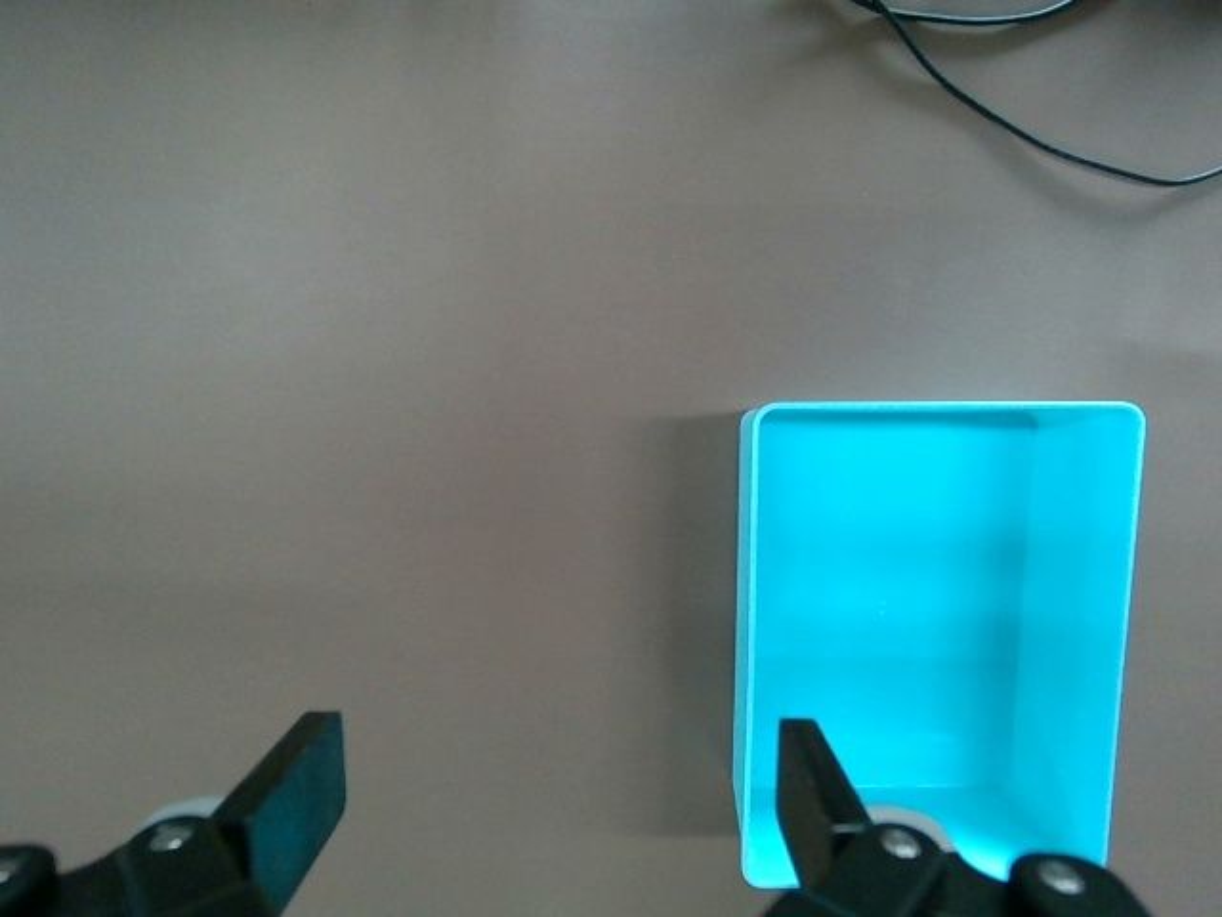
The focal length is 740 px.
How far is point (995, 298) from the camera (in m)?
0.535
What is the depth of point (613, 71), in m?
0.515
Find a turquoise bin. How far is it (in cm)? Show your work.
Position in the image: (936, 553)
Opposite edges: (934, 817), (942, 403)
Size in the image = sqrt((942 - 934)^2 + (817 - 403)^2) = 414 px
Physical size ≈ 31.4 cm
Depth = focal length * physical size / size in the image = 740 * 31.4 / 414 = 56.1 cm
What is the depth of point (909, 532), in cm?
55.4
